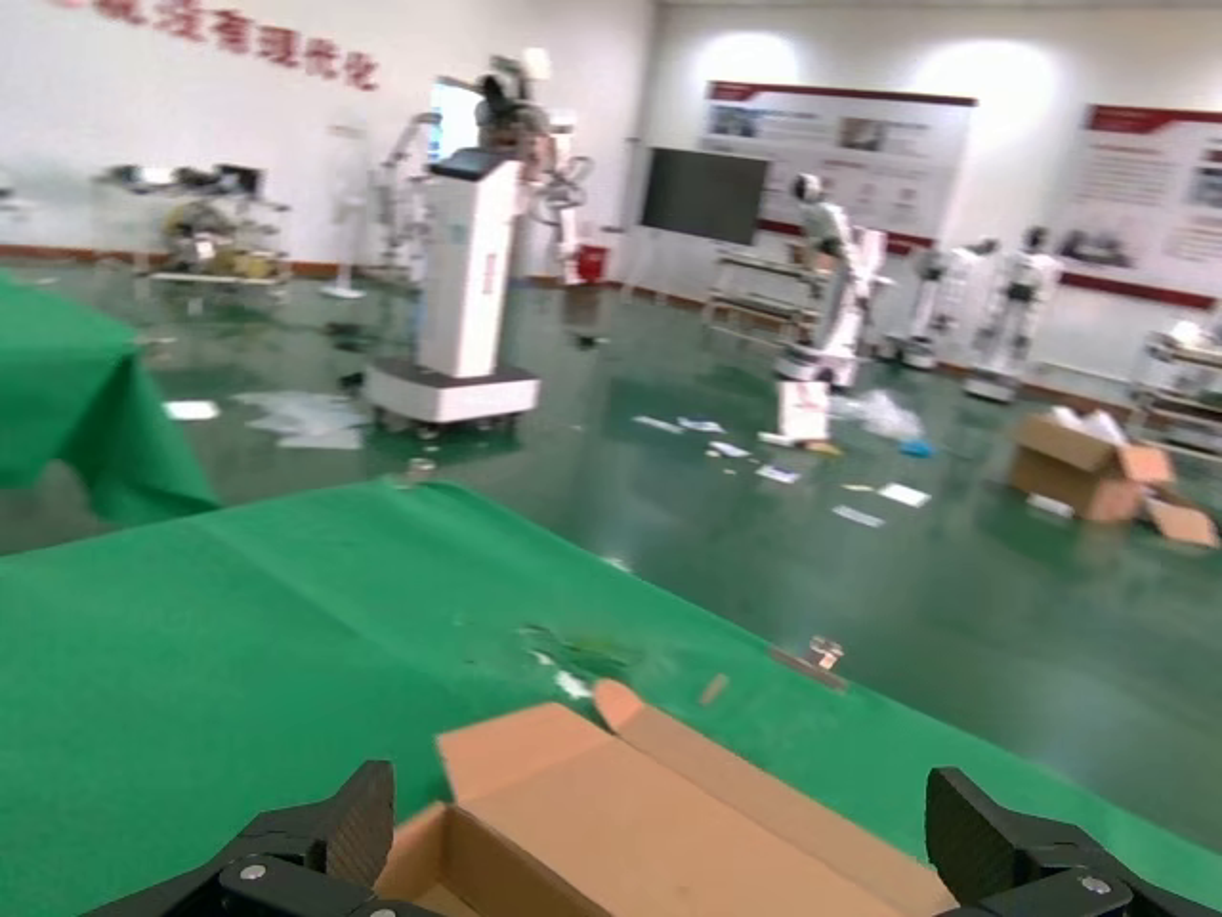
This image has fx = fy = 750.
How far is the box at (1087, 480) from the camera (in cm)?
353.8
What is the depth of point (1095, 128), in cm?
522.9
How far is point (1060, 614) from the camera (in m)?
2.594
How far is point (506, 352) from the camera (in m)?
4.701
